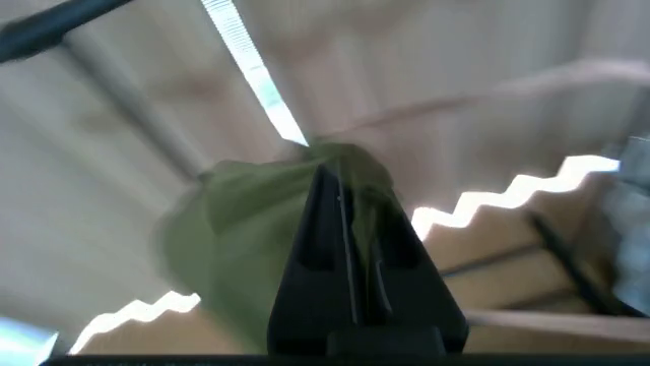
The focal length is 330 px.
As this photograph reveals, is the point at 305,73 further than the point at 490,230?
No

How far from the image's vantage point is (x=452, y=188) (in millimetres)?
968

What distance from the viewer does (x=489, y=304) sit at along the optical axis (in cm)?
100.2

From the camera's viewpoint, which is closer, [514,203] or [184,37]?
[184,37]

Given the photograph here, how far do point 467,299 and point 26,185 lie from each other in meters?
1.22

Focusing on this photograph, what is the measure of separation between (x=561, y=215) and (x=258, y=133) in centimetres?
100.3

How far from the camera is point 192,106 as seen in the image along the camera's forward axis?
0.68 meters

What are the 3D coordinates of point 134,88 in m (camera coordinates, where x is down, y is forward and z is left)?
(-0.180, 0.624, 0.360)

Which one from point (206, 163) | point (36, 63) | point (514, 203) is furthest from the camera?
point (514, 203)

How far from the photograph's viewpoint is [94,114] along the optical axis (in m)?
0.64

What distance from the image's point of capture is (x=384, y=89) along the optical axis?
698mm

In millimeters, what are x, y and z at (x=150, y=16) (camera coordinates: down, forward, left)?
(-273, 536, 283)

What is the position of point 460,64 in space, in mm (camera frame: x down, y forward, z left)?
(-241, 666, -279)

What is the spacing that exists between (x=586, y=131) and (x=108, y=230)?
1307mm

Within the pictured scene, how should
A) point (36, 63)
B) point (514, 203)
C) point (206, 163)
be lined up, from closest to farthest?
point (36, 63) < point (206, 163) < point (514, 203)

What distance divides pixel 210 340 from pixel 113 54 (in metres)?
1.02

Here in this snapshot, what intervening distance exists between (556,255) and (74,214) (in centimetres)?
137.5

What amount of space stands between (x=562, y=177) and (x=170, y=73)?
106.5cm

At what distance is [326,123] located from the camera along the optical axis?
0.75 meters

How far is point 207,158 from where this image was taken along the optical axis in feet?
2.59

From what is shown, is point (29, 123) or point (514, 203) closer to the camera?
point (29, 123)

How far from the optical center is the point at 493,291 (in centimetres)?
101.2

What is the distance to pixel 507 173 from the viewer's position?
0.93 metres
